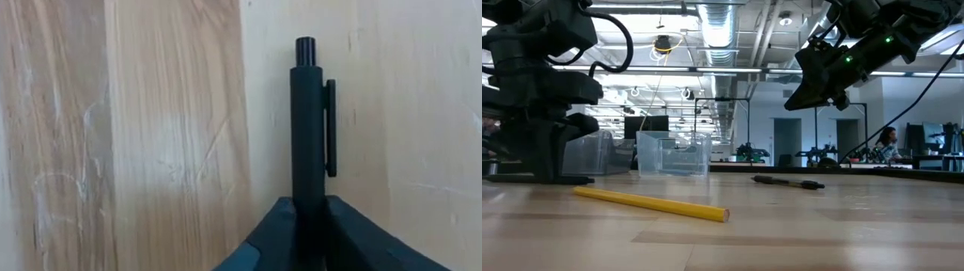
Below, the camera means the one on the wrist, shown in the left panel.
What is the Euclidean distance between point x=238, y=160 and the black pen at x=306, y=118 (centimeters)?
About 2.5 cm apart.
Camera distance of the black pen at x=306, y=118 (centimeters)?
The depth is 9.9 cm.
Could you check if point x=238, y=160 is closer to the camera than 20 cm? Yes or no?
Yes.
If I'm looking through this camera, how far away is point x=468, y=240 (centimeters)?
Maybe 10.0 cm.
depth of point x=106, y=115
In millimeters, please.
112 mm, roughly.
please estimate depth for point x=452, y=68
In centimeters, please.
10.4 cm, roughly.
